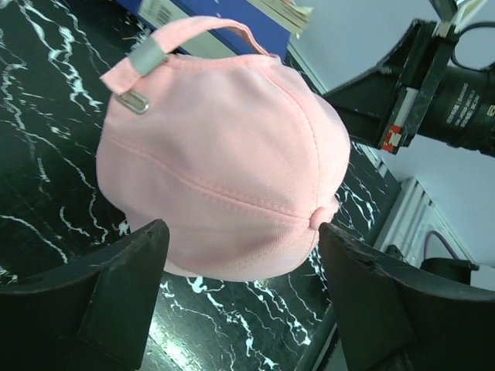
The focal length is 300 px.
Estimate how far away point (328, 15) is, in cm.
60.7
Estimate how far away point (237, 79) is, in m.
0.18
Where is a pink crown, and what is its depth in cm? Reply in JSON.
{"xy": [224, 154], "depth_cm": 16.4}
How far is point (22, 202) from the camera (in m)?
0.30
